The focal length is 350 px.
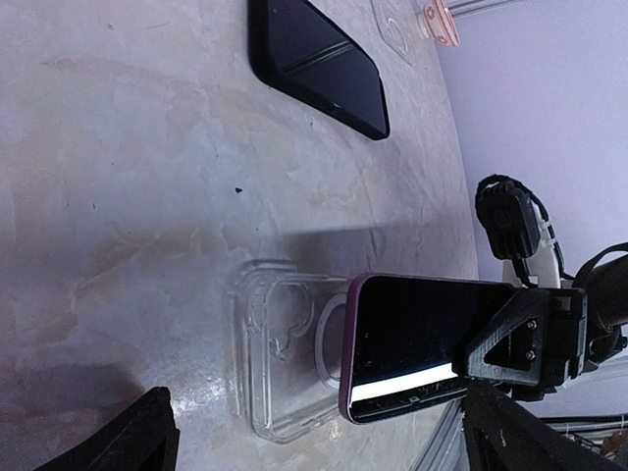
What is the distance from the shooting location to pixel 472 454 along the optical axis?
0.272 ft

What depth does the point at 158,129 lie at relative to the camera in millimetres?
114

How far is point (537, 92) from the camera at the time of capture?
60.7 cm

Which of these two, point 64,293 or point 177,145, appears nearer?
point 64,293

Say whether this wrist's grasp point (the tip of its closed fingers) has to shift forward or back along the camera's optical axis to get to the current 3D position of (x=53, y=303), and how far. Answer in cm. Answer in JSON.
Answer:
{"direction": "back", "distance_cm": 1.7}

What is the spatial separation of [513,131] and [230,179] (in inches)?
28.40

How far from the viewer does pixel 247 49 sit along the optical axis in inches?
6.17

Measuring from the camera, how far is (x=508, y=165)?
2.178ft

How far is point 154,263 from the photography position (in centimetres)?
10.8

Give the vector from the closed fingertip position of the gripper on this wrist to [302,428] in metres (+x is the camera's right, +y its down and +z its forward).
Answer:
(-0.008, 0.047, 0.064)

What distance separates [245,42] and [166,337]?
142mm

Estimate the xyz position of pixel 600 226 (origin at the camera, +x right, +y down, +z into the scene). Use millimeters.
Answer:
(596, -21, 554)

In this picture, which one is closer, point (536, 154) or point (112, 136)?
point (112, 136)

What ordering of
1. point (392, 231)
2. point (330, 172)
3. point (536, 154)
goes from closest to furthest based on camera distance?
point (330, 172) → point (392, 231) → point (536, 154)

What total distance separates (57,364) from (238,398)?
2.95 inches

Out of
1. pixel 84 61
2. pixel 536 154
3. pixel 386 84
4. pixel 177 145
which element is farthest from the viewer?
pixel 536 154

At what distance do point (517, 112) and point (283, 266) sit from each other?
72.0 centimetres

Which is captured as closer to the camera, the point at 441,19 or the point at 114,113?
the point at 114,113

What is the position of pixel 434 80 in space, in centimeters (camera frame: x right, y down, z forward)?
(21.1, -27.5, 54.8)

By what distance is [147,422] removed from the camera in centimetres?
7.7

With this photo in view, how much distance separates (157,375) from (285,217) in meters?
0.10

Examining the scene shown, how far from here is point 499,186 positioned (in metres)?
0.22

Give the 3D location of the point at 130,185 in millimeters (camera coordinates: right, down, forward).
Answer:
(-61, -17, 103)

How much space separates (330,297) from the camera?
0.19 meters

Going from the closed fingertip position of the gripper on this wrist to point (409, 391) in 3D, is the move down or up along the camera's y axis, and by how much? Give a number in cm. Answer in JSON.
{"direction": "down", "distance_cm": 2.8}

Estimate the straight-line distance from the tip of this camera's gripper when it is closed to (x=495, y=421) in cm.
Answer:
5.1

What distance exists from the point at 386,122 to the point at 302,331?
18.6cm
